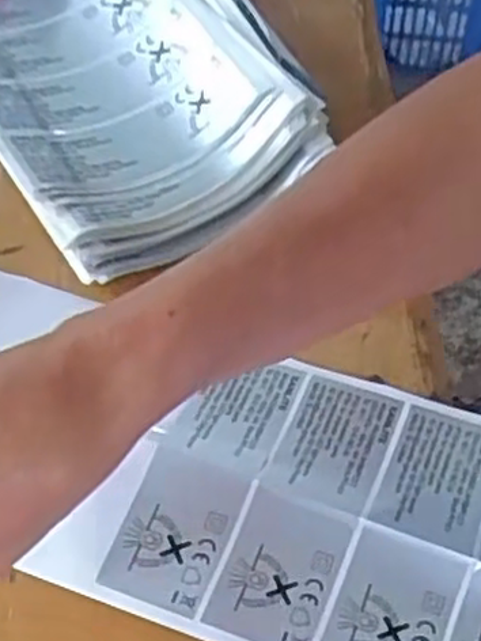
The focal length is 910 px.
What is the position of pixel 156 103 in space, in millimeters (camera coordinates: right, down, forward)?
(-40, -102, 458)

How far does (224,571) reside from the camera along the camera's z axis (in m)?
0.324

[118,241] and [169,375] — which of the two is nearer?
[169,375]

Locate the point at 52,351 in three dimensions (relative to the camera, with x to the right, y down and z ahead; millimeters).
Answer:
(-47, 8, 225)

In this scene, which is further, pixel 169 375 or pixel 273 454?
pixel 273 454

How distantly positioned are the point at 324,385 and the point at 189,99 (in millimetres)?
163

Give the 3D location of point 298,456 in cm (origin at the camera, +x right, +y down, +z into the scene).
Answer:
(2.3, 5.4, 35.4)

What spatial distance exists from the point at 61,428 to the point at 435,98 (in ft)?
0.613

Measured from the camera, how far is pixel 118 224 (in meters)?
0.408

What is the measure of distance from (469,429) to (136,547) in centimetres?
13.9

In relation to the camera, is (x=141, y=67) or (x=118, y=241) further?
(x=141, y=67)

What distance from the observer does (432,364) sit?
1.251ft

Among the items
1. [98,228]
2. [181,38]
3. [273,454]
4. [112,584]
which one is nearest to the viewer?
[112,584]

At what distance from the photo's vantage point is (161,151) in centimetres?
43.8

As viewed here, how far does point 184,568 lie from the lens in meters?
0.325

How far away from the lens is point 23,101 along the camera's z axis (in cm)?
45.4

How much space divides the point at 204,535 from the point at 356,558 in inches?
2.25

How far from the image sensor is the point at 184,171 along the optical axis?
0.432 m

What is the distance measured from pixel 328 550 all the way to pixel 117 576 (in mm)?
79

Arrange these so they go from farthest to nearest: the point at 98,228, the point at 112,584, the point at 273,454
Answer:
the point at 98,228, the point at 273,454, the point at 112,584

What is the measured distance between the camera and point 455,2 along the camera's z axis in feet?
5.546

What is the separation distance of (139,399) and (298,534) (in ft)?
0.426

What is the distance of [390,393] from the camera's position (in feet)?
1.214
